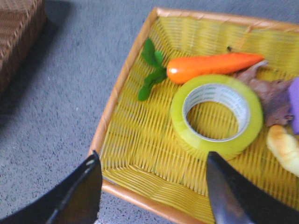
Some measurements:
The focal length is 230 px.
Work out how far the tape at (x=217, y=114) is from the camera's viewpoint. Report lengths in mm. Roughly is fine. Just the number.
341
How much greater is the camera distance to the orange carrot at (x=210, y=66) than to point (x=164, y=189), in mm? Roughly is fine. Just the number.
63
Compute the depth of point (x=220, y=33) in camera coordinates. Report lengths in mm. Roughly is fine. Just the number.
347
